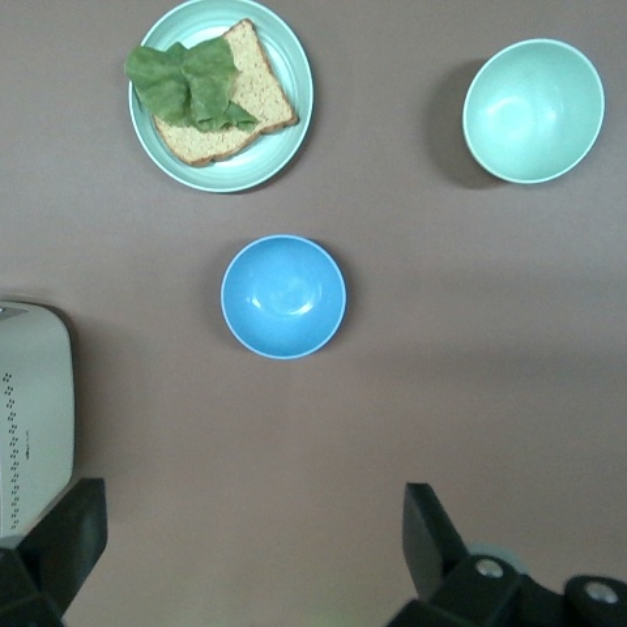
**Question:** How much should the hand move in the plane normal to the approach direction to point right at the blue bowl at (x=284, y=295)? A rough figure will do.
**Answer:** 0.01 m right, 0.05 m up

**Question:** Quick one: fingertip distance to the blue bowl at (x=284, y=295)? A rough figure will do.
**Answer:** 0.44 m

